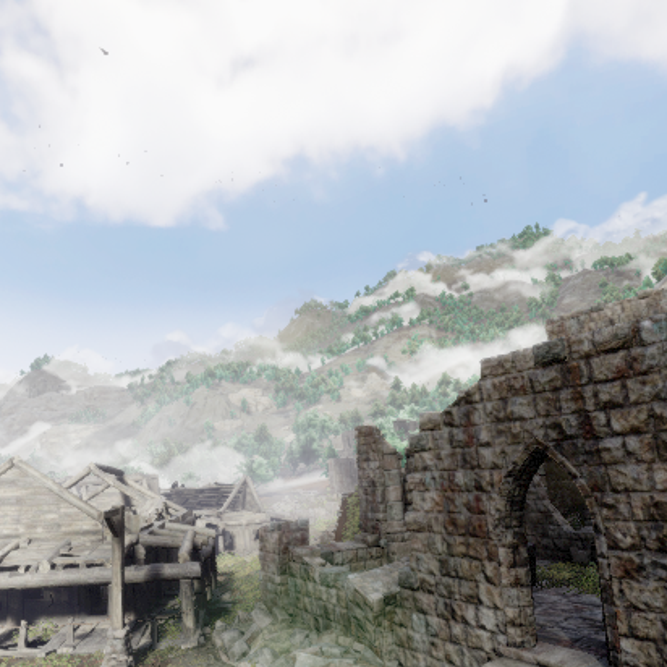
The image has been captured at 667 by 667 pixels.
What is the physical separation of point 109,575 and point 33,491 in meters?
5.17

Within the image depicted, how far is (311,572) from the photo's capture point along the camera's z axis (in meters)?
15.2

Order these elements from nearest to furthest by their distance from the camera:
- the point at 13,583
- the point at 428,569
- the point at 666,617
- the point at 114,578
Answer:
the point at 666,617 < the point at 428,569 < the point at 114,578 < the point at 13,583

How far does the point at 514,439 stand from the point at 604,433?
1736 mm

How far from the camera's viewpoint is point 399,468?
2005 centimetres

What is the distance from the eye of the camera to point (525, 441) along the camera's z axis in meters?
10.4

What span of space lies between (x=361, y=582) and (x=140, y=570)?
26.8ft

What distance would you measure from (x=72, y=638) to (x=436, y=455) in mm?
13402

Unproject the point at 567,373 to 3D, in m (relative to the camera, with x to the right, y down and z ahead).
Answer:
(4.28, 0.85, 9.96)

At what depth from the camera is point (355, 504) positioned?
28.6 metres

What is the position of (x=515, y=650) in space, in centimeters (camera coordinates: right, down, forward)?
(358, 629, 973)

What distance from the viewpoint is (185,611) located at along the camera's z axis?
1581 cm

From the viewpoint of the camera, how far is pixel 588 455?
940 centimetres

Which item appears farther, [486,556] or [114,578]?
[114,578]

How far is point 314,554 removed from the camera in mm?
16039

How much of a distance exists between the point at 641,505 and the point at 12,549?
19.3m

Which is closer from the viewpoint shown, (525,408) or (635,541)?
(635,541)

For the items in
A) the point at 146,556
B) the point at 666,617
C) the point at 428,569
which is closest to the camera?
the point at 666,617

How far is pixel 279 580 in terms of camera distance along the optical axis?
52.3ft

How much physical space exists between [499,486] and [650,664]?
12.2 ft

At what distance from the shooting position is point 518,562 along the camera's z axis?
10.3 metres

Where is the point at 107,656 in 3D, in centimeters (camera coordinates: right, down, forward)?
(-647, 929, 1316)

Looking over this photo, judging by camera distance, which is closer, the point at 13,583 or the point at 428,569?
the point at 428,569
